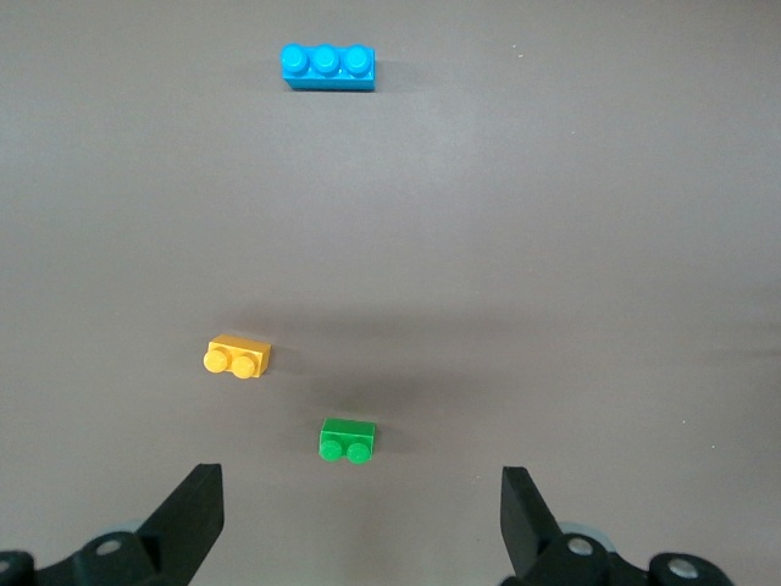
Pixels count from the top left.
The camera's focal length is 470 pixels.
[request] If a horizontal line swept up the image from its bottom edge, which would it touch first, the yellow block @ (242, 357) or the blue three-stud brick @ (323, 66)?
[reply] the yellow block
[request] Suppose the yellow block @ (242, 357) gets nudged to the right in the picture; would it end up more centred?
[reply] yes
